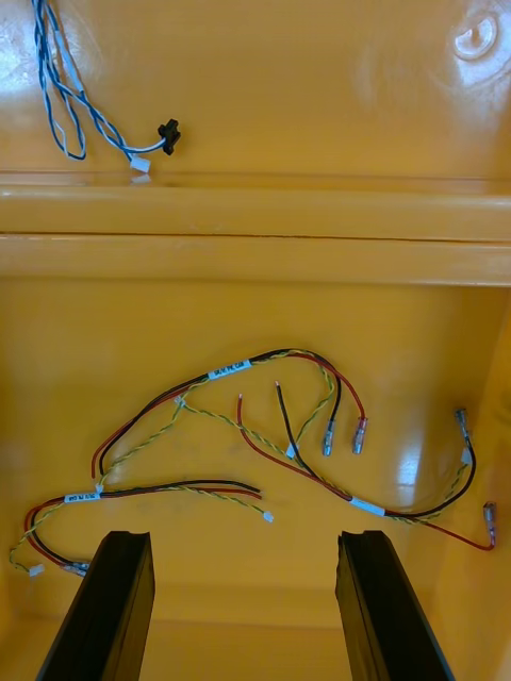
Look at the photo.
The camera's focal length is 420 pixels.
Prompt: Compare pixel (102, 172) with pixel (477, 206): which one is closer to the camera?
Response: Pixel (477, 206)

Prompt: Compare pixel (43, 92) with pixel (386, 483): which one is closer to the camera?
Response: Pixel (43, 92)

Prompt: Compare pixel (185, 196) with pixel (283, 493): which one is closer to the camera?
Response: Pixel (185, 196)

